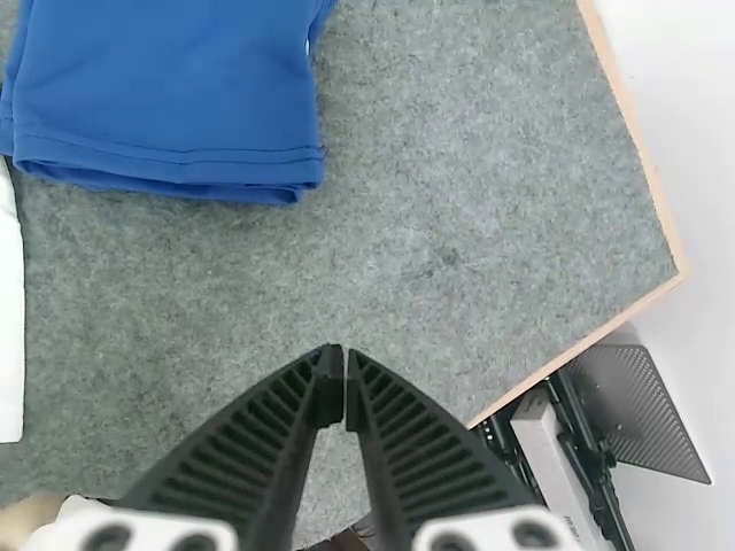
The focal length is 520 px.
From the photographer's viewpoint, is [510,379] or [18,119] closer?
[18,119]

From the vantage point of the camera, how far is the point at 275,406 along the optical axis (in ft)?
0.357

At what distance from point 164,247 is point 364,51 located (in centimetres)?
16.9

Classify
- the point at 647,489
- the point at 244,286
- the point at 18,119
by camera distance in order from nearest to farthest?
1. the point at 18,119
2. the point at 244,286
3. the point at 647,489

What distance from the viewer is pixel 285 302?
11.60 inches

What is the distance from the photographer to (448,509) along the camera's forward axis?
0.081 m

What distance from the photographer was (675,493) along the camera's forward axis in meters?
0.856

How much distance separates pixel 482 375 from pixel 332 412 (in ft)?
0.785

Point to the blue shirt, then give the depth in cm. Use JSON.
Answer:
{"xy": [162, 93], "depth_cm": 25.2}

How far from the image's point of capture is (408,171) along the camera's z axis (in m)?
0.330

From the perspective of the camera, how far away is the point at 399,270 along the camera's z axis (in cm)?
32.4

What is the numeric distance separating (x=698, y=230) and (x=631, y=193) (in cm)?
29.6

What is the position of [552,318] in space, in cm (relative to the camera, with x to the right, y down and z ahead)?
(13.3, 3.3, 36.7)

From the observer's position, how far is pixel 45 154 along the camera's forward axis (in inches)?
8.98

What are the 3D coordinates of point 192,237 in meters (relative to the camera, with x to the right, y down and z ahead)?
(-0.091, -0.018, 0.278)

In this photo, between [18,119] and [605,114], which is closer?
[18,119]

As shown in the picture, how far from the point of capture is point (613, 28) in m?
0.430

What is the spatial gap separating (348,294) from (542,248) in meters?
0.149
